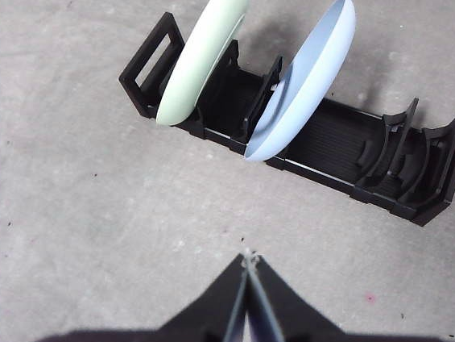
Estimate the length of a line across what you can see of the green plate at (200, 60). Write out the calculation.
Actual size ≈ 3.8 cm
Edge pixels: (182, 50), (214, 68)
Apparent size = √((214 - 182)² + (68 - 50)²) = 37 px
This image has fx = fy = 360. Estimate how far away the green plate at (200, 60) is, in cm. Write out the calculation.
Depth = focal length · actual size / apparent size = 360 · 3.8 / 37 = 37.0 cm
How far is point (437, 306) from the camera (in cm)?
40.0
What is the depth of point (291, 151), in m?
0.47
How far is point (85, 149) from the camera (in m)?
0.50
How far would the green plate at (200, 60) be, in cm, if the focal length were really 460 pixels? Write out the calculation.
Depth = focal length · actual size / apparent size = 460 · 3.8 / 37 = 47.2 cm
